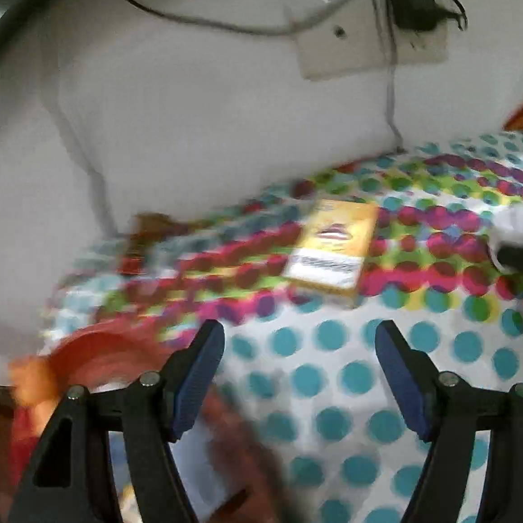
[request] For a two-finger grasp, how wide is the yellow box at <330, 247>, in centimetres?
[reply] Around 5.7 centimetres, I'd say.
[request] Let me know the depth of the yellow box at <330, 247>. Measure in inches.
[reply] It's about 8.3 inches away.
